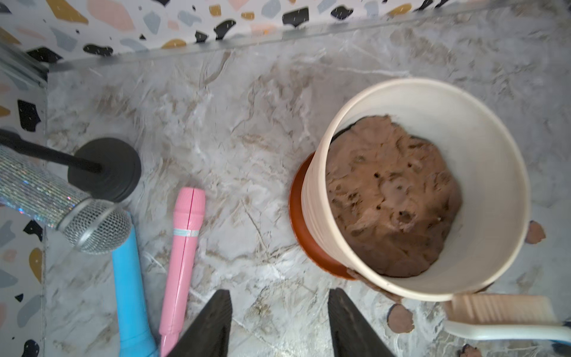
Tell which is farther away: the spot at (67,299) or the spot at (490,16).
spot at (490,16)
Tell which is farther away: the spot at (229,300) or the spot at (283,139).
spot at (283,139)
How distant is the spot at (283,139) from the spot at (204,136), in mm?
146
i need the depth for the spot at (204,136)
Give it in mm.
367
Tell me the distance from the viewpoint to the spot at (52,57). Give it in mm.
363
